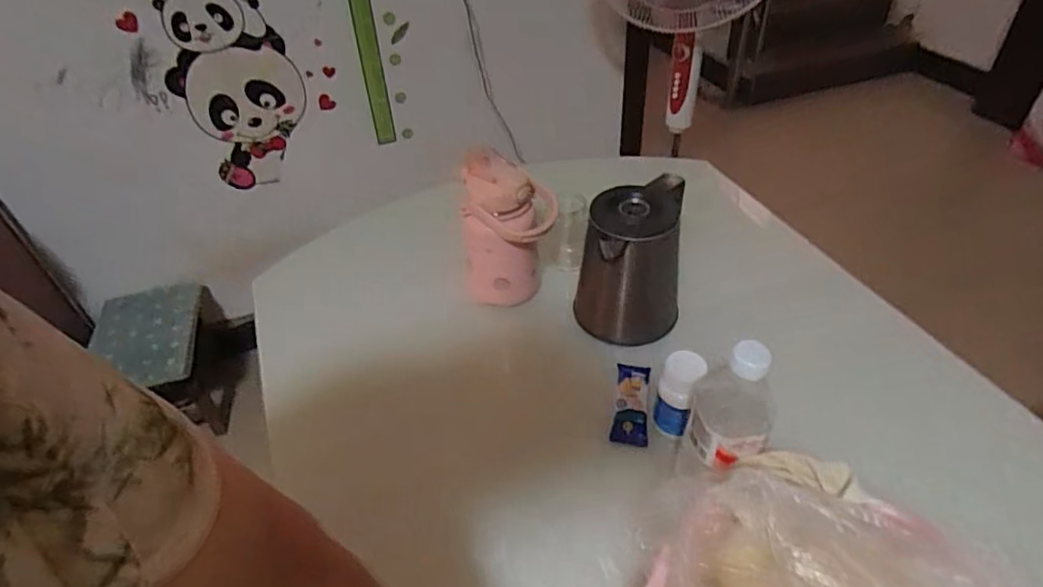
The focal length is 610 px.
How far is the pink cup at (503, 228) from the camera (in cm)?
85.0
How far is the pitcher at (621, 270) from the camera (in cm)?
84.0
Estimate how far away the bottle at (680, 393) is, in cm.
69.6
